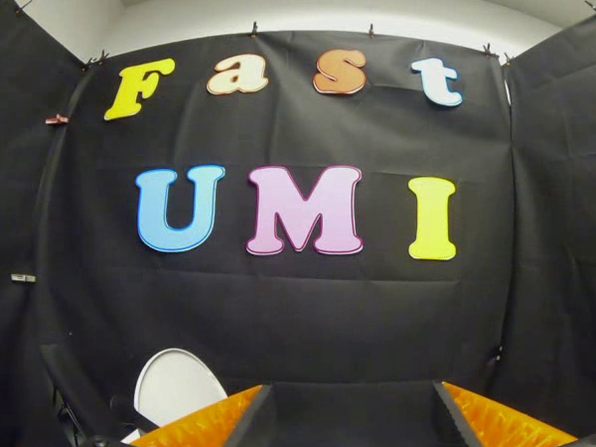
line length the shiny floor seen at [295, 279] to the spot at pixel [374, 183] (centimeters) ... not visible
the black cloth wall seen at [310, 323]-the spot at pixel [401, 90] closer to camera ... black cloth wall seen at [310, 323]
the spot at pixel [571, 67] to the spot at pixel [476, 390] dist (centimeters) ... 143
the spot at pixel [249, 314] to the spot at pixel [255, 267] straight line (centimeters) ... 16
